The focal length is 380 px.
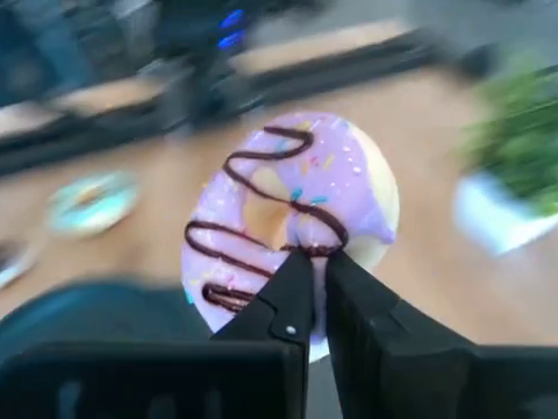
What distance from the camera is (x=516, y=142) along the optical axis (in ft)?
0.899

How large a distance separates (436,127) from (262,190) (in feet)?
1.393

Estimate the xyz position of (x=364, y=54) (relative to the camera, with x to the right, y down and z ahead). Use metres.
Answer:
(0.139, -0.252, 0.609)

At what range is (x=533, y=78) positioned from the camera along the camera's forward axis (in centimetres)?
25.9

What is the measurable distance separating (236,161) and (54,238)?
1.197 ft

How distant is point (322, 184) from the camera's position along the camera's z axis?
0.392 ft

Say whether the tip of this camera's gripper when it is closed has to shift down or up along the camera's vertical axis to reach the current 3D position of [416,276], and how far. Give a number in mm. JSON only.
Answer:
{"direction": "down", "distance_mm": 42}

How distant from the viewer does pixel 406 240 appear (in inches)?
14.47

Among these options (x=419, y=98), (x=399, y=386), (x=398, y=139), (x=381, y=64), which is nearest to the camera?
(x=399, y=386)

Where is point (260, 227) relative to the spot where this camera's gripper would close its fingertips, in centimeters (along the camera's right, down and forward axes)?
(-1.7, -1.3, 1.5)

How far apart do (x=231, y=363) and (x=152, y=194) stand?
43.9 centimetres

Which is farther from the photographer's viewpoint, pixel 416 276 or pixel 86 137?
pixel 86 137

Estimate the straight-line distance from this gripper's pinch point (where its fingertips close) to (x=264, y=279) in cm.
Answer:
1.7

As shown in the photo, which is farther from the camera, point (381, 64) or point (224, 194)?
point (381, 64)

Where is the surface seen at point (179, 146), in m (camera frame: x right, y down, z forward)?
(-0.134, -0.086, 0.510)

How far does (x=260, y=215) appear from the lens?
12.6cm

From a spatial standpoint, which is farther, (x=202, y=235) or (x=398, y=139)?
(x=398, y=139)

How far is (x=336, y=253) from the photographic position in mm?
102

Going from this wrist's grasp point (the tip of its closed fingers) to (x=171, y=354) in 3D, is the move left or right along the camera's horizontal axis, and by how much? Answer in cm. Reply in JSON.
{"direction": "left", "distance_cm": 2.2}

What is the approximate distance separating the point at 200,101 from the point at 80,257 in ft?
0.819

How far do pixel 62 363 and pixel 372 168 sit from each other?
0.102 m

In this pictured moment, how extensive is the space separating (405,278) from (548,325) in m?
0.114

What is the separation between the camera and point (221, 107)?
20.46 inches

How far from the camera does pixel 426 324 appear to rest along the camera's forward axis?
0.065 m

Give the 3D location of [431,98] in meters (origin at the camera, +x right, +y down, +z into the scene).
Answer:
(0.217, -0.157, 0.531)

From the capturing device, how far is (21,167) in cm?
49.8

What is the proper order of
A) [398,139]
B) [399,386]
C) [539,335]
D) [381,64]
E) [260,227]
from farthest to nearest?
1. [381,64]
2. [398,139]
3. [539,335]
4. [260,227]
5. [399,386]
